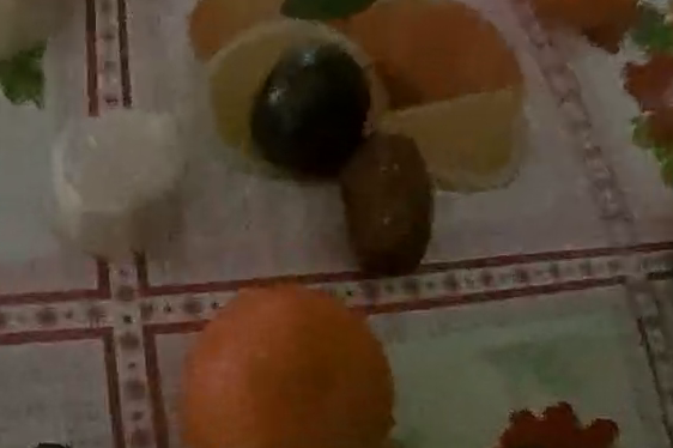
Question: Quick one: is the dark fruit located at [311, 104] under 10 millimeters wide?
Answer: no

Question: If I'm looking through this camera, how far away is the dark fruit located at [311, 104]? In millimeters, please. Reply in plain English.
Answer: Its depth is about 145 millimeters.

